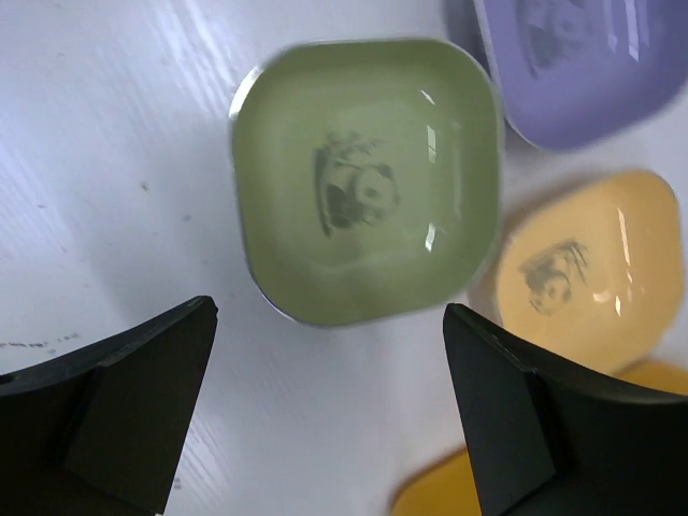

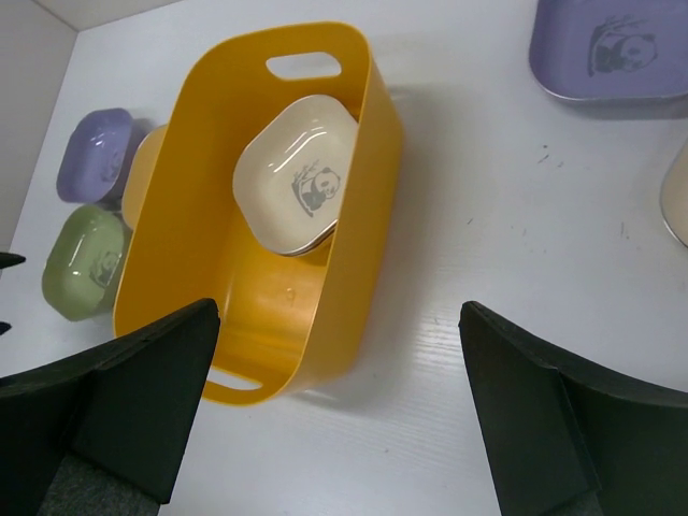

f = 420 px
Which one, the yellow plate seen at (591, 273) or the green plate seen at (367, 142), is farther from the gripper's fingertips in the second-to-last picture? the yellow plate
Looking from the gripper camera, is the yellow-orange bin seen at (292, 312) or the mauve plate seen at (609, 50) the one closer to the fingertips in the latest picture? the yellow-orange bin
